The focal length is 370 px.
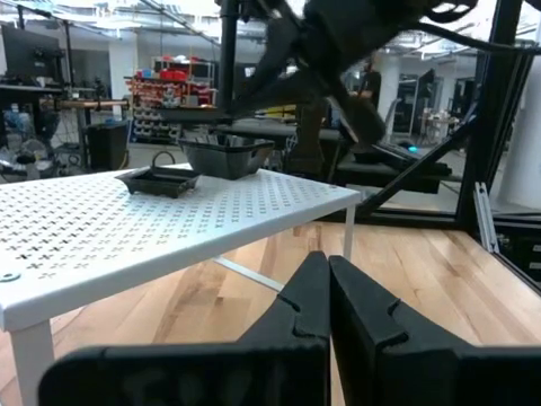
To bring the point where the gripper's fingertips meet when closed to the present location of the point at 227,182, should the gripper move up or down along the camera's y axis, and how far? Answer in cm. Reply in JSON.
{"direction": "up", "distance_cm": 4.3}

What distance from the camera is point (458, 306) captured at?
460 mm

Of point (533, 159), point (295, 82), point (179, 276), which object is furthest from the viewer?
point (533, 159)

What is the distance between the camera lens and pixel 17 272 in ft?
0.636

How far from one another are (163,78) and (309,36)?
3.708 m

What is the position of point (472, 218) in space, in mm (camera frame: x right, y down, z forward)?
(423, 32, 730)

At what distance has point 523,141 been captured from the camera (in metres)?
2.949

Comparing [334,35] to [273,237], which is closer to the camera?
[334,35]

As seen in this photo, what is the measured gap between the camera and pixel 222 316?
42.1 centimetres

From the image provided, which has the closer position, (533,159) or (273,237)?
(273,237)

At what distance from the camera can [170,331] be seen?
0.392 metres

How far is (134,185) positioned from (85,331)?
166 mm

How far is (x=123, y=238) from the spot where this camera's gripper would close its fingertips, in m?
0.174

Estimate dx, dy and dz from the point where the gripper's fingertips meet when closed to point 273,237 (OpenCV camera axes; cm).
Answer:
(-1.2, 4.1, 54.1)

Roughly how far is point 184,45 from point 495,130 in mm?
3739

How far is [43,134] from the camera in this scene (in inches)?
112.79

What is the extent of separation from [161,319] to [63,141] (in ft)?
11.530

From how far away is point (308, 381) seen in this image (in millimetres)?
36

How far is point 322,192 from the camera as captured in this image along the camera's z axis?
39.4 centimetres

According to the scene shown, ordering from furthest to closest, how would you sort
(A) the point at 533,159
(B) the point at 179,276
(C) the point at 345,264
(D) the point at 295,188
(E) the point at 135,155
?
(E) the point at 135,155
(A) the point at 533,159
(B) the point at 179,276
(D) the point at 295,188
(C) the point at 345,264

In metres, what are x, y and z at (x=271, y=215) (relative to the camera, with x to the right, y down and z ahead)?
(0.001, 0.011, 0.306)

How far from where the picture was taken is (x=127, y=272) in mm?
206

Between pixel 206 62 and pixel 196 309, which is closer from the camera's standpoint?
pixel 196 309

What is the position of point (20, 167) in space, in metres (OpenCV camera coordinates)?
(-1.707, -0.243, 2.624)

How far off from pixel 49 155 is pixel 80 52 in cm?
177.1

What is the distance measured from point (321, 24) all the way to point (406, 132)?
133.93 inches

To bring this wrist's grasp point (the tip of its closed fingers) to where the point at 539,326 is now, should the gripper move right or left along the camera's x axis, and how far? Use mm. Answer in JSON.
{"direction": "right", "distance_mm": 311}
